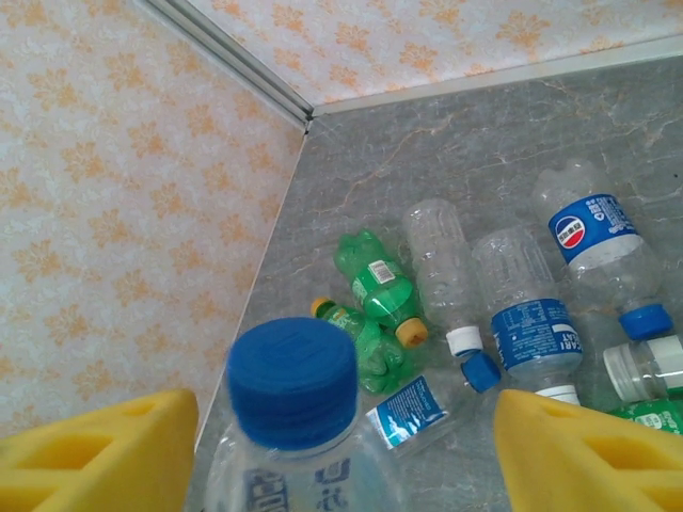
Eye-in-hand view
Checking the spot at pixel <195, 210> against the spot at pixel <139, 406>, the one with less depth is the spot at pixel <139, 406>.
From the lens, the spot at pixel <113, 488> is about 6 cm away.
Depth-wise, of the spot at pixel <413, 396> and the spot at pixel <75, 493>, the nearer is the spot at pixel <75, 493>.
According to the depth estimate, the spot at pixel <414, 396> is 38 cm from the camera.
